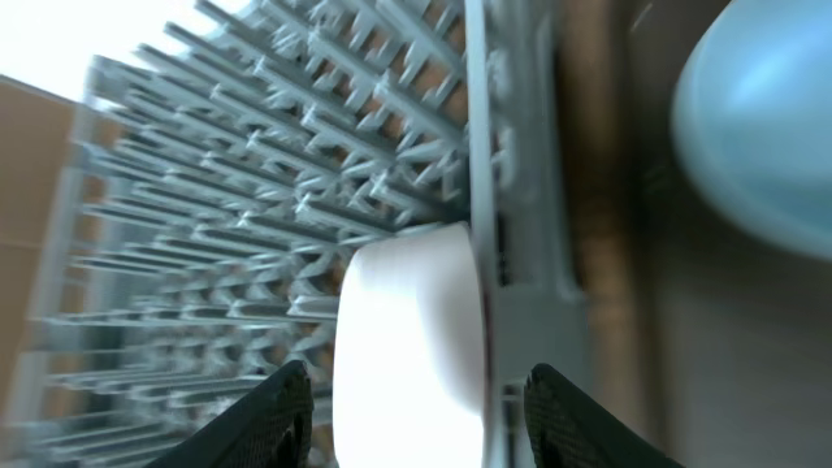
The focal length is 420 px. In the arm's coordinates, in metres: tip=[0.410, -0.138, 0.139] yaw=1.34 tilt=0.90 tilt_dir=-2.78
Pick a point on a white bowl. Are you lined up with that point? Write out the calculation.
White bowl: at (410, 330)
Going straight down, the gripper lands at: (480, 376)
Gap right in the picture ≈ -0.021 m
Gap up in the picture ≈ 0.012 m
Picture right, in the arm's axes = (cos(yaw), sin(yaw)) = (cos(1.34), sin(1.34)) = (0.229, 0.973)
Picture up, in the arm's axes = (-sin(yaw), cos(yaw)) = (-0.973, 0.229)
Move = gap right * picture right + gap up * picture up = -0.021 * (0.229, 0.973) + 0.012 * (-0.973, 0.229) = (-0.016, -0.018) m
New position = tip + move = (0.410, -0.138) + (-0.016, -0.018) = (0.394, -0.156) m
Distance to move = sqrt((-0.016)^2 + (-0.018)^2) = 0.024 m
Lined up (within 0.02 m)? 0.024 >= 0.02, so no
